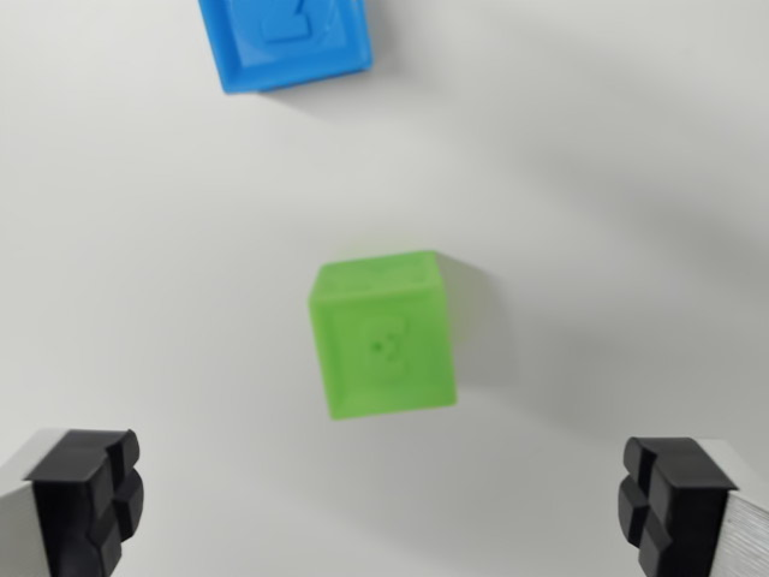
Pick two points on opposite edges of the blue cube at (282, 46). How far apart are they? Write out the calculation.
Real size ≈ 5.4 cm
Endpoints: (212, 46), (369, 46)
Size in pixels = 369 − 212 = 157 px
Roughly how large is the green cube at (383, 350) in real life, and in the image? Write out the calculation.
Real size ≈ 7.0 cm
Endpoints: (372, 259), (391, 411)
Size in pixels = √((391 − 372)² + (411 − 259)²) = 153 px
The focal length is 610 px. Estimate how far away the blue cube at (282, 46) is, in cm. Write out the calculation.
Depth = focal length × real size / size in pixels = 610 × 5.4 / 157 = 21.0 cm
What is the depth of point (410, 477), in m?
0.321
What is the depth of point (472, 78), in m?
0.262
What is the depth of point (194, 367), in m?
0.301
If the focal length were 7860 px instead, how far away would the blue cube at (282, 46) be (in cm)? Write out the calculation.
Depth = focal length × real size / size in pixels = 7860 × 5.4 / 157 = 270.3 cm
